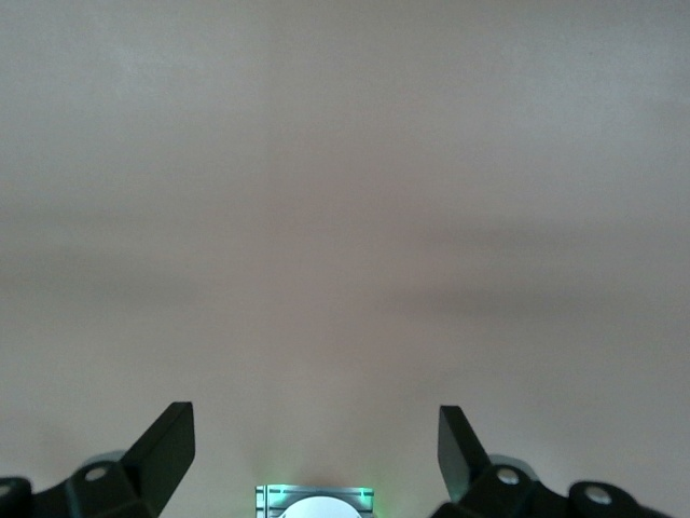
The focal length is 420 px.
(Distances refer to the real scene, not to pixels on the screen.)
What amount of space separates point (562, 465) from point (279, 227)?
1.958 ft

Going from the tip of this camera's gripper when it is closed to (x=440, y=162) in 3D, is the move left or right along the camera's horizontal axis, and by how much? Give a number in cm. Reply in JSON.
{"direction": "right", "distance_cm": 12.9}

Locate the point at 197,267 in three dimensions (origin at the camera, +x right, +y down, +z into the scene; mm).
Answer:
(-203, 9, 565)

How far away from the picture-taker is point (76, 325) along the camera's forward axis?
0.587 metres

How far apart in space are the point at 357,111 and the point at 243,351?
366mm

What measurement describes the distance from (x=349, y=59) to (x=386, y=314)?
33.3cm

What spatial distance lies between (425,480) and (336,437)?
17.0cm

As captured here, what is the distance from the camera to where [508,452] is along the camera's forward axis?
0.668 meters

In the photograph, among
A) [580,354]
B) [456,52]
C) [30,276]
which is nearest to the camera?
[456,52]

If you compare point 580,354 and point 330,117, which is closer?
point 330,117

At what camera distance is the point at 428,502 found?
69.8 centimetres

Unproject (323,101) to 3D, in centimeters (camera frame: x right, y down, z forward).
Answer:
(-2.9, -19.2, 50.5)

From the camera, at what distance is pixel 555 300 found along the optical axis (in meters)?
0.591

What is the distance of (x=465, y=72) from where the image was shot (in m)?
0.499

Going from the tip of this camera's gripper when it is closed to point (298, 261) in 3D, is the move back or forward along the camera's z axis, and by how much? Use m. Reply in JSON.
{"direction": "forward", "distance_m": 0.402}

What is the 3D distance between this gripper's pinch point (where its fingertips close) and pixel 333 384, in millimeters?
478

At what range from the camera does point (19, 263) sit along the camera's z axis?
558mm

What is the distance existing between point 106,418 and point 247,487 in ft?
0.815

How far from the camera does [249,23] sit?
0.478 meters

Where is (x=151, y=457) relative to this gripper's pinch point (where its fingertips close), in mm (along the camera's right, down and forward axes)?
(-45, -4, -47)

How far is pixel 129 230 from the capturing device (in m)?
0.548

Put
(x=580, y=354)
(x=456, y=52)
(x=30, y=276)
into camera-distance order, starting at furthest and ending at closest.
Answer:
(x=580, y=354) > (x=30, y=276) > (x=456, y=52)

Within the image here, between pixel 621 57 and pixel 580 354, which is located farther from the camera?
pixel 580 354

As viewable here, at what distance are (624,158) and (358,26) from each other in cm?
37.6

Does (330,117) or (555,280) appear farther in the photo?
(555,280)

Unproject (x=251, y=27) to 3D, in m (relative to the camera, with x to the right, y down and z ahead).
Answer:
(-0.111, -0.270, 0.479)

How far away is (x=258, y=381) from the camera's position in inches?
24.43
